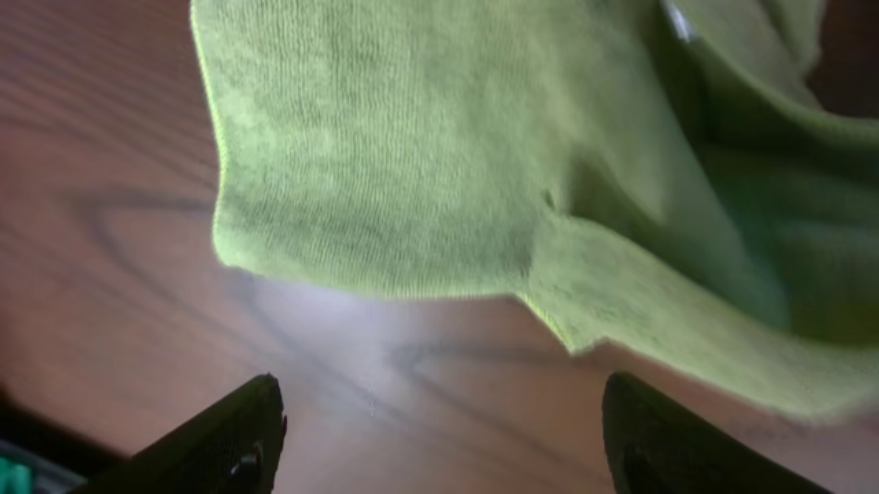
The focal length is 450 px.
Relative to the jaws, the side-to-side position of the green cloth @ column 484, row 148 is 0.019 m to the right.
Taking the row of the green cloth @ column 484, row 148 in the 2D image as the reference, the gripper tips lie below it.
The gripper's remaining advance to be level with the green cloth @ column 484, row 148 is 0.111 m.
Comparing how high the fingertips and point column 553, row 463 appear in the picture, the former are higher.
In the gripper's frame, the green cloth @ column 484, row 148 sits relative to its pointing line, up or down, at 0.031 m up.
